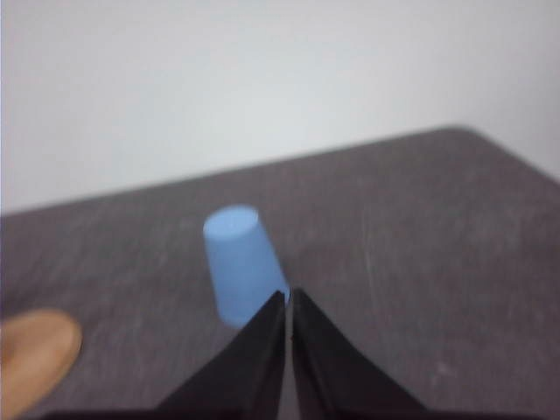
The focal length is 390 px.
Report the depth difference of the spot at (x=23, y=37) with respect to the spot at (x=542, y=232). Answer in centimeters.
Roughly 17.7 cm farther from the camera.
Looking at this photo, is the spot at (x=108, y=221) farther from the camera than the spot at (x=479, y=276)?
Yep
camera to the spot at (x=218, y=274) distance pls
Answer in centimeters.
It's about 39.5 cm away.
